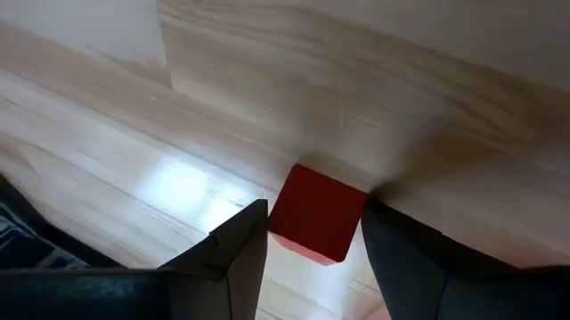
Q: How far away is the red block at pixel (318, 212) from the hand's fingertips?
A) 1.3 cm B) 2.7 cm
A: A)
